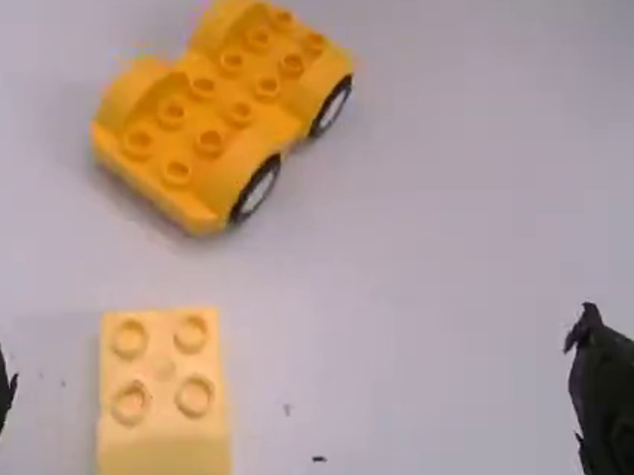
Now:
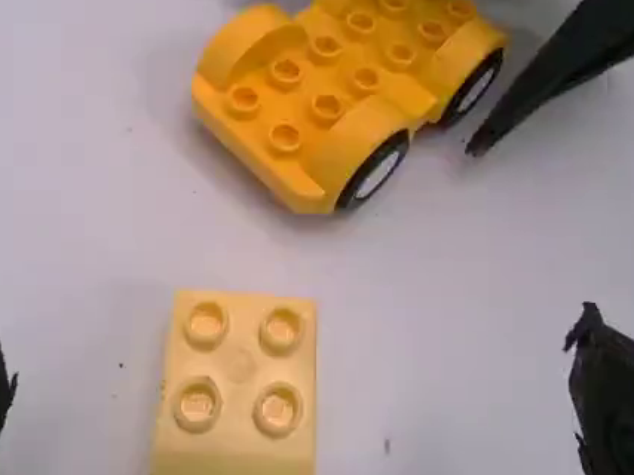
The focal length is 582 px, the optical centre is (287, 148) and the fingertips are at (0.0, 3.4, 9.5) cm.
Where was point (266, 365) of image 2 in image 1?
[182, 363]
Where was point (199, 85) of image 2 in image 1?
[99, 133]
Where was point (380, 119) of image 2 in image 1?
[256, 146]
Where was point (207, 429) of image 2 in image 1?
[141, 421]
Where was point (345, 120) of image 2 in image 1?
[226, 152]
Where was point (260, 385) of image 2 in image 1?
[180, 379]
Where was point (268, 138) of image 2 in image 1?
[163, 174]
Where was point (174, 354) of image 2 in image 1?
[107, 365]
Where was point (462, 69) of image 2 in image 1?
[320, 94]
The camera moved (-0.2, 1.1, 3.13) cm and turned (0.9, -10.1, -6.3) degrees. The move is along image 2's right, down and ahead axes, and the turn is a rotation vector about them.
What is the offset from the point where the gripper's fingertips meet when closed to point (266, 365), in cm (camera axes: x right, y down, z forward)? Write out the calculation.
In image 1: (182, 363)
Lens distortion: small
With the camera's turn undone = (182, 363) rotated by (-0.9, 10.1, 6.3) degrees = (262, 362)
Disparity in x = 262 − 266 = -4 px, too small to triangulate
Depth ≈ 12.1 cm
Right of the camera = (x − centre x) × depth / focal length = (266 − 287) × 12.1 / 582 = -0.4 cm
Down from the camera = (y − centre y) × depth / focal length = (365 − 148) × 12.1 / 582 = 4.5 cm
From the fingertips = (right, down, depth) − fingertips = (-0.4, 4.5, 12.1) − (0.0, 3.4, 9.5) = (-0.4, 1.1, 2.6) cm
Between the fingers? no
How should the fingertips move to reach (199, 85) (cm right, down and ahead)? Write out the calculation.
In image 1: (99, 133)
Lens distortion: small
With the camera's turn undone = (99, 133) rotated by (-0.9, 10.1, 6.3) degrees = (209, 128)
Disparity in y = 128 − 85 = 43 px
Pixels from centre = 128 − 148 = -20 px
Depth = (focal length × move down − pixels from centre × move ahead) / disparity = (582 × 1.1 − (-20) × 3.13) / 43 = (640.2 − (-62.6)) / 43 = 702.8 / 43 = 16.3 cm
Right of the camera = (x − centre x) × depth / focal length = (199 − 287) × 16.3 / 582 = -2.5 cm
Down from the camera = (y − centre y) × depth / focal length = (85 − 148) × 16.3 / 582 = -1.8 cm
From the fingertips = (right, down, depth) − fingertips = (-2.5, -1.8, 16.3) − (0.0, 3.4, 9.5) = (-2.5, -5.2, 6.8) cm
Between the fingers? no
